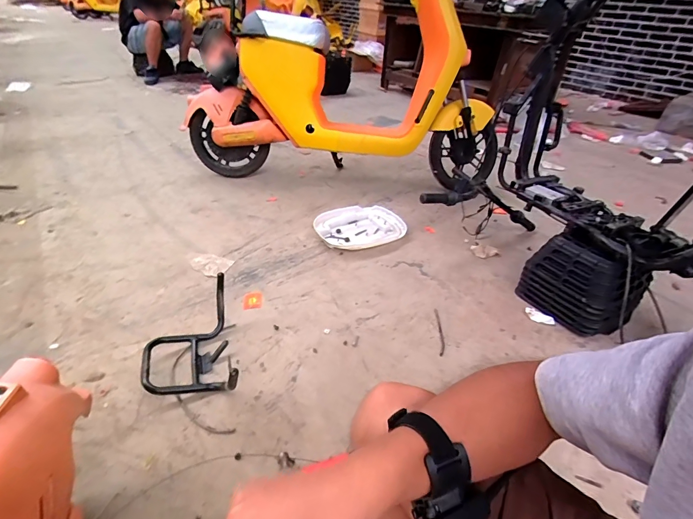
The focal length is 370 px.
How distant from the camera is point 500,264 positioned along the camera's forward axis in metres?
1.32

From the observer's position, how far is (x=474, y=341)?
103.2 cm

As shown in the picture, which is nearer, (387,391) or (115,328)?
(387,391)

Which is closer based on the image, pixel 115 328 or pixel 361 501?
pixel 361 501

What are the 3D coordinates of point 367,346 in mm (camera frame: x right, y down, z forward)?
(56, 234, 988)

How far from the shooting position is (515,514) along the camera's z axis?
1.039ft

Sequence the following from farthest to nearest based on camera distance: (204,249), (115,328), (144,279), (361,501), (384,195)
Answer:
(384,195) → (204,249) → (144,279) → (115,328) → (361,501)

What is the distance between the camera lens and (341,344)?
3.232 ft

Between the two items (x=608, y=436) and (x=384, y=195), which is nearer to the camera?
(x=608, y=436)

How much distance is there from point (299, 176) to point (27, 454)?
5.259ft

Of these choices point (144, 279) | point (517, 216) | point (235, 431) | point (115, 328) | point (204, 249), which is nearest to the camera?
point (235, 431)

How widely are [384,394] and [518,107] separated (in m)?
1.09

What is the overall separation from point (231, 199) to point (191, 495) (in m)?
1.16

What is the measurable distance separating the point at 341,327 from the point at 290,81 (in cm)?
104.7

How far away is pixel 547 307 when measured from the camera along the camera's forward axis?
1.11 meters

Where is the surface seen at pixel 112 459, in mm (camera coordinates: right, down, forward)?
(-465, 398, 728)

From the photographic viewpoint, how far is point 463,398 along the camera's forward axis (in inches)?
12.79

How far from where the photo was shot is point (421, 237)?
145.1 centimetres

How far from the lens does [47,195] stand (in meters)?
1.52

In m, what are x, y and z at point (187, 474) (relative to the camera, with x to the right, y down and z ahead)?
(-0.309, 0.417, 0.709)

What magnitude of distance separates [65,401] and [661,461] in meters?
0.67

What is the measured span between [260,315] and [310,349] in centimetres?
18.9

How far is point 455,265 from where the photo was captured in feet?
4.30
